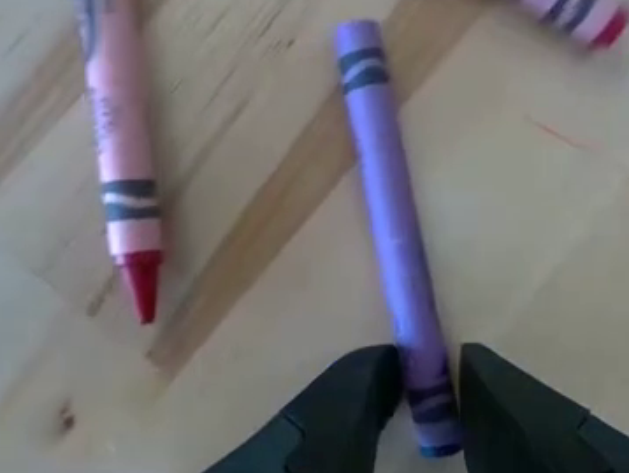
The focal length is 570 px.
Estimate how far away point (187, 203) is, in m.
0.096
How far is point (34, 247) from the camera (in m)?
0.092
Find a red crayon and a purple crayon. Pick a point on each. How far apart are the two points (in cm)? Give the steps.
Red crayon: pixel (122, 164), depth ≈ 8.9 cm
Purple crayon: pixel (397, 245), depth ≈ 10.1 cm
Gap across the image ≈ 4.6 cm
Depth gap = 10.1 − 8.9 = 1.2 cm
Straight-line distance = √(gap across the image² + depth gap²) = √(4.6² + 1.2²) = 4.8 cm
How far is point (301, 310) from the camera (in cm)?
10.0
